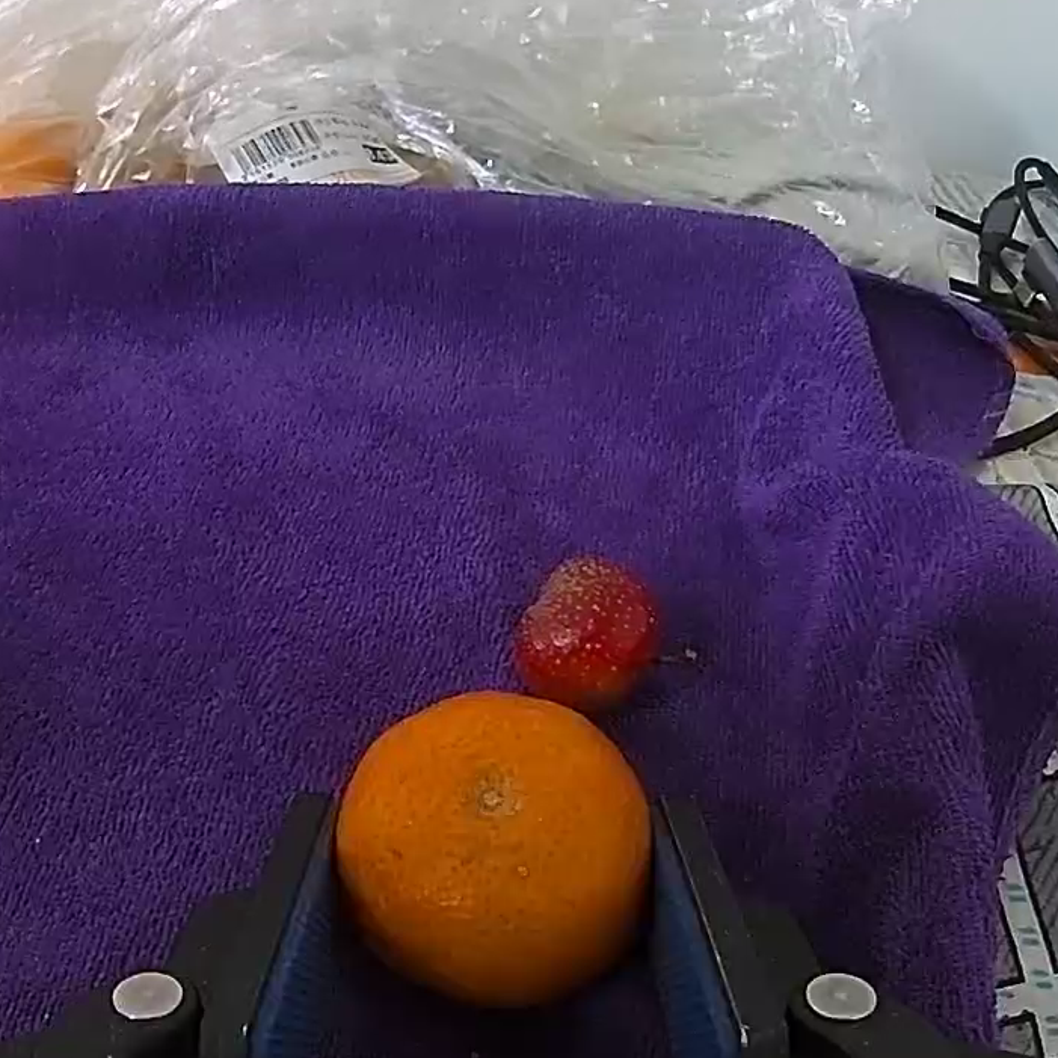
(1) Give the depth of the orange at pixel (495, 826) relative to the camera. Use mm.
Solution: 101
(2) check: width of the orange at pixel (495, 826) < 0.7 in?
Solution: no
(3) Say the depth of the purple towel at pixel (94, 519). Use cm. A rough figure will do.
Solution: 17
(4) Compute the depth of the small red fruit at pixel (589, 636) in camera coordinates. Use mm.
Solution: 134
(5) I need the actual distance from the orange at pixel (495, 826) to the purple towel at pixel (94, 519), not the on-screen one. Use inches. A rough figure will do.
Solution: 5
